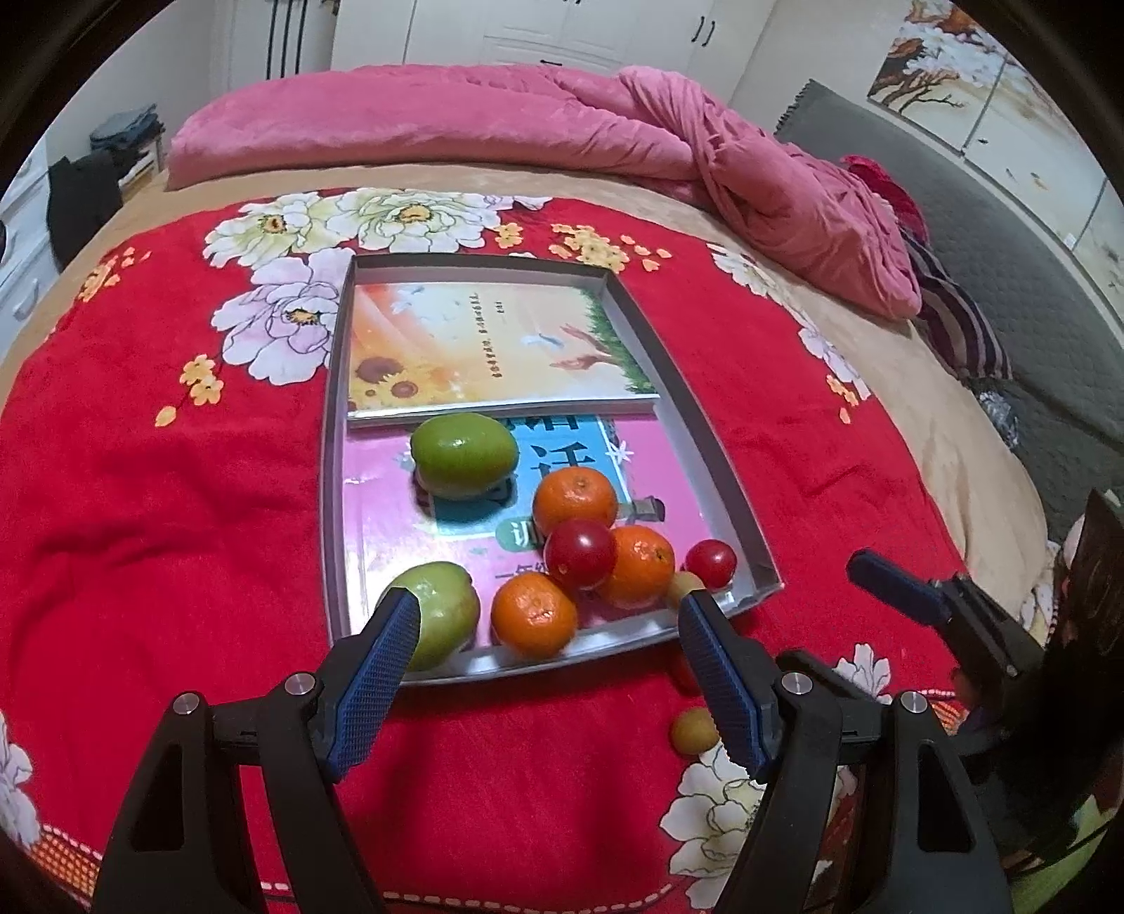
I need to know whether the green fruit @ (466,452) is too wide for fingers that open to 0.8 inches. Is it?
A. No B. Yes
B

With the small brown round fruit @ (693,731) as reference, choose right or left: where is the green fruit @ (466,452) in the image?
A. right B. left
B

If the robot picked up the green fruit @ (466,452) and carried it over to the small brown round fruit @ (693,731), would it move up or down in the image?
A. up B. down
B

